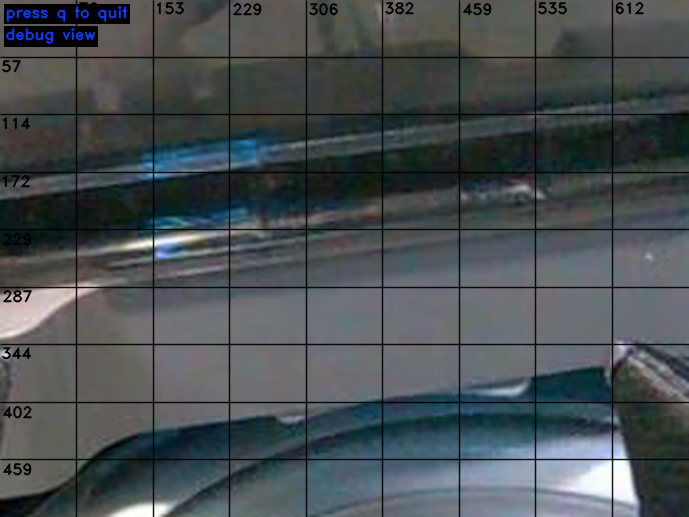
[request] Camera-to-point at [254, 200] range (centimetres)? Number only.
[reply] 33.7
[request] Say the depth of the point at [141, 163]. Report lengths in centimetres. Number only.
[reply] 32.9
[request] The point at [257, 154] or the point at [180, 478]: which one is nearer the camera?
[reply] point at [257, 154]
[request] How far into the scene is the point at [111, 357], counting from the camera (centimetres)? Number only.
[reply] 33.3
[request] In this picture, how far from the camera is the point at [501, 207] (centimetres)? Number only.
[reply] 35.8
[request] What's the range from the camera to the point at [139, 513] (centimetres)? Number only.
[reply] 40.2
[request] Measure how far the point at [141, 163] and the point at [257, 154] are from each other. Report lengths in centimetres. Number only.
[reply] 3.9
